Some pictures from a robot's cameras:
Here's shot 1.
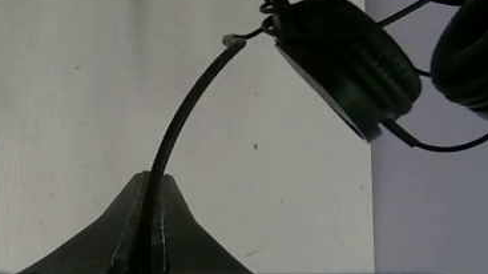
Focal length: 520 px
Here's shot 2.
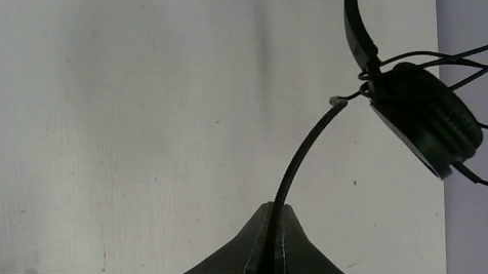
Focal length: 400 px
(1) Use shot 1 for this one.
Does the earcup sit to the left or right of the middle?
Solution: right
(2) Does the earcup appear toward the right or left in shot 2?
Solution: right
